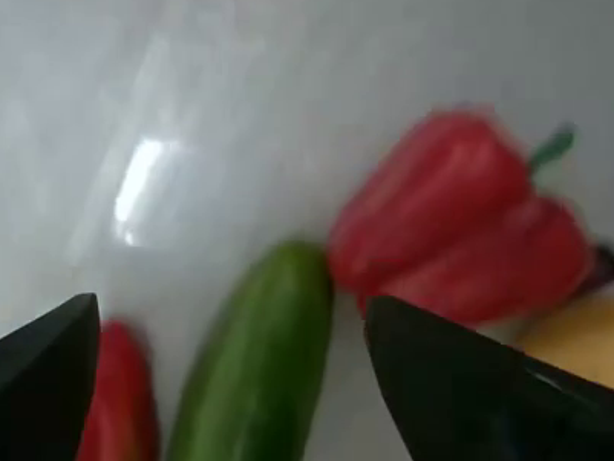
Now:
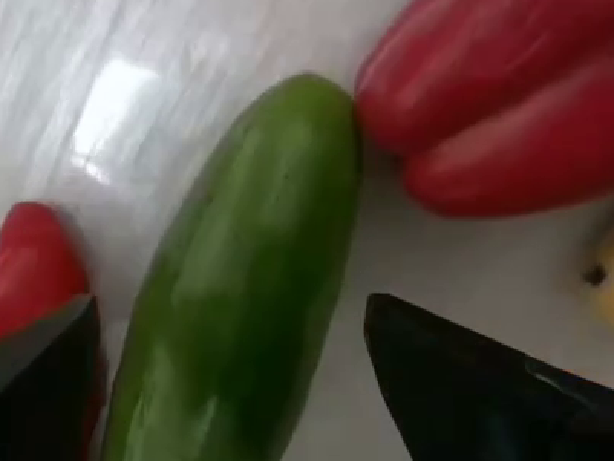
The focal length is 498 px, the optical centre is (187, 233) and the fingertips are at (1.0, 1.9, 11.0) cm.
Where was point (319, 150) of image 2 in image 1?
[303, 287]
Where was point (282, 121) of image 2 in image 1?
[279, 267]
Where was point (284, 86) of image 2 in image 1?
[279, 246]
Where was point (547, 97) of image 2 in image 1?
[446, 259]
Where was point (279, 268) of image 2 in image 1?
[281, 361]
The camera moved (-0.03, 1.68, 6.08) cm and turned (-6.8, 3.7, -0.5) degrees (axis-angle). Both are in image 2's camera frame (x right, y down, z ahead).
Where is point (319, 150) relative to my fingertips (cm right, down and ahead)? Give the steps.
In image 1: (303, 287)
Lens distortion: small
Without the rotation = (303, 287) rotated by (6.8, -3.7, 0.5) degrees = (269, 228)
Shift in y = 228 − 150 = 78 px
Pixels from centre = 228 − 233 = -5 px
Depth = (focal length × move down − pixels from centre × move ahead) / shift = (498 × 1.68 − (-5) × 6.08) / 78 = (836.64 − (-30.4)) / 78 = 867.04 / 78 = 11.1 cm
Right of the camera = (x − centre x) × depth / focal length = (319 − 187) × 11.1 / 498 = 2.9 cm
Down from the camera = (y − centre y) × depth / focal length = (150 − 233) × 11.1 / 498 = -1.8 cm
From the fingertips = (right, down, depth) − fingertips = (2.9, -1.8, 11.1) − (1.0, 1.9, 11.0) = (1.9, -3.7, 0.1) cm
Between the fingers? no
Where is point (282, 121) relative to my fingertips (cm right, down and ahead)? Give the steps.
In image 1: (279, 267)
Lens distortion: small
Without the rotation = (279, 267) rotated by (6.8, -3.7, 0.5) degrees = (246, 208)
Shift in y = 208 − 121 = 87 px
Pixels from centre = 208 − 233 = -25 px
Depth = (focal length × move down − pixels from centre × move ahead) / shift = (498 × 1.68 − (-25) × 6.08) / 87 = (836.64 − (-152)) / 87 = 988.64 / 87 = 11.4 cm
Right of the camera = (x − centre x) × depth / focal length = (282 − 187) × 11.4 / 498 = 2.2 cm
Down from the camera = (y − centre y) × depth / focal length = (121 − 233) × 11.4 / 498 = -2.6 cm
From the fingertips = (right, down, depth) − fingertips = (2.2, -2.6, 11.4) − (1.0, 1.9, 11.0) = (1.2, -4.5, 0.4) cm
Between the fingers? no
